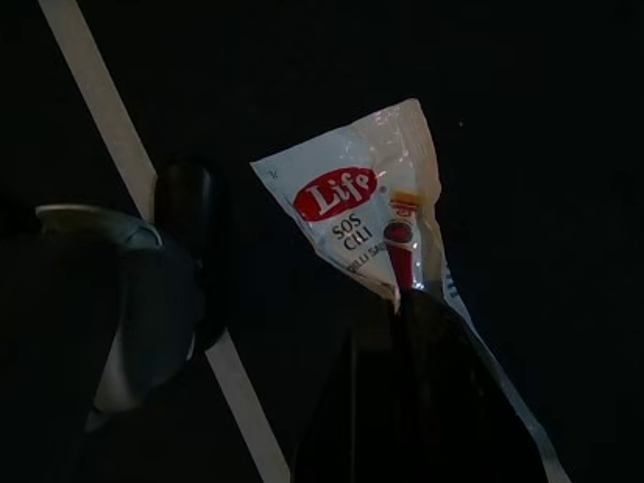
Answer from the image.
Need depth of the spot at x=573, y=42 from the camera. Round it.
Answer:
24 inches.
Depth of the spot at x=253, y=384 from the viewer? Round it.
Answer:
26 inches.
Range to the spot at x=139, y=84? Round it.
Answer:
24 inches.
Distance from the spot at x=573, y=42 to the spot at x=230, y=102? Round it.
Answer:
13 inches.
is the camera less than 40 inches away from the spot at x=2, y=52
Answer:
Yes.
